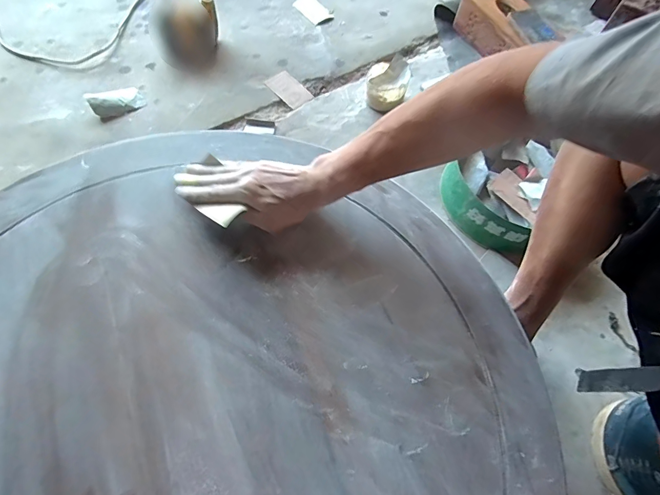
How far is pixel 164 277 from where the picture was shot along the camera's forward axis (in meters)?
0.445

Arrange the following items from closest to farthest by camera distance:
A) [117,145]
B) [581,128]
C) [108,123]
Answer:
[581,128] < [117,145] < [108,123]

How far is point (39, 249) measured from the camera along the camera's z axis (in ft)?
1.464

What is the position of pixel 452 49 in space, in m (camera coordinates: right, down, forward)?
(0.326, -0.525, 1.007)

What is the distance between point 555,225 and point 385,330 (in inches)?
10.47

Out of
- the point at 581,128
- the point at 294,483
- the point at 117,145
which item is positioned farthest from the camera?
the point at 117,145

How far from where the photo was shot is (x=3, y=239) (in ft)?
1.472

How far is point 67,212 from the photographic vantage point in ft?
1.549

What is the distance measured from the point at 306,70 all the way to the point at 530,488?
942 millimetres

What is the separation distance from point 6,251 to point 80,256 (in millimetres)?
84

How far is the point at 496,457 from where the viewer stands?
39.2 centimetres

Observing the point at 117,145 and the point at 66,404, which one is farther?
the point at 117,145

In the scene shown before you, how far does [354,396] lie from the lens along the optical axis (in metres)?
0.407

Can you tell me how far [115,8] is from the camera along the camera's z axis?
40.39 inches

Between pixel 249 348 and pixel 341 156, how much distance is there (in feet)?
0.775

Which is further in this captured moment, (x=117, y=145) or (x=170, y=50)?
(x=170, y=50)

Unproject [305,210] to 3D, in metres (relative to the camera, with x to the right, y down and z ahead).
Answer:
(-0.029, -0.044, 0.454)

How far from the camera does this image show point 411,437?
39.2cm

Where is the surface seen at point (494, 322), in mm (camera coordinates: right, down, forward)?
(196, 89, 451)

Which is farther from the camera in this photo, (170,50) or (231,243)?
(170,50)

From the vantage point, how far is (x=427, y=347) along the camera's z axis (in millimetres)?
435

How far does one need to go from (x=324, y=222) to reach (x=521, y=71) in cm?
26.8

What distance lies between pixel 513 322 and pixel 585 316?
36.2 centimetres
